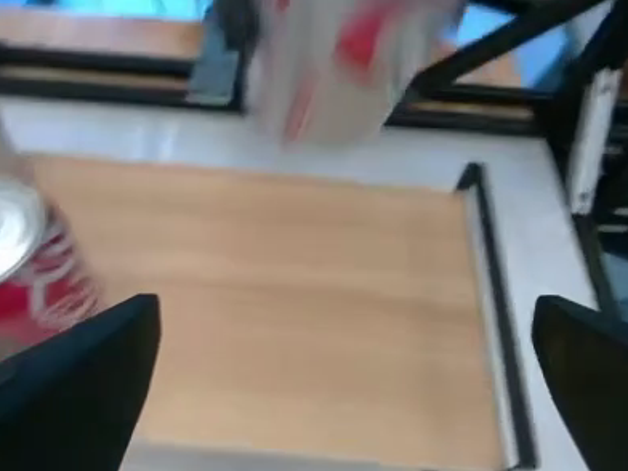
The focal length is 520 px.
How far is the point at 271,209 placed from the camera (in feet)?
1.223

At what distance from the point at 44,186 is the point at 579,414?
364 mm

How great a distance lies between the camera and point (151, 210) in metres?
0.359

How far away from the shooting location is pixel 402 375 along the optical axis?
317 millimetres

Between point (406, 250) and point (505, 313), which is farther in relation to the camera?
point (406, 250)

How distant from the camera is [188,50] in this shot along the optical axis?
2.164 feet

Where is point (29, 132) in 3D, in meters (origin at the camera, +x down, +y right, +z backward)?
(-0.118, -0.325, -0.569)

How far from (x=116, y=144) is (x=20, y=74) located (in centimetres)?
16.2

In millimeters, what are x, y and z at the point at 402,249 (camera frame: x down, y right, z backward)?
(9, 61, -367)

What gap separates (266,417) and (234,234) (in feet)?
0.409

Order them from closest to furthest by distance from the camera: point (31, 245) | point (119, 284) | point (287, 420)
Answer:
point (31, 245)
point (287, 420)
point (119, 284)

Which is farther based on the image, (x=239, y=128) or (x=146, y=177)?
(x=239, y=128)

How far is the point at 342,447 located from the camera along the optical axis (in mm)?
289

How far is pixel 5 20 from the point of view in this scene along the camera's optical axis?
2.131 feet

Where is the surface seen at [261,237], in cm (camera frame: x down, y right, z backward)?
(0.1, -3.6, -35.8)

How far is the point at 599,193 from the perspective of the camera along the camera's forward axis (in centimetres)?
72.2

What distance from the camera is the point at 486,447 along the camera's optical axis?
299 mm

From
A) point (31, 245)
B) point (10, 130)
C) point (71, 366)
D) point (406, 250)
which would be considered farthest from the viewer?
point (10, 130)

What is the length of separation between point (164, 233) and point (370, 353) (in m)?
0.159

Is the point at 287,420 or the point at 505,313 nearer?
the point at 287,420

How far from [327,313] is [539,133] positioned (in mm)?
457

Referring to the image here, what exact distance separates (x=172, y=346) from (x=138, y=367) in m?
0.221

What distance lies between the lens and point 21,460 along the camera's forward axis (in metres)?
0.065
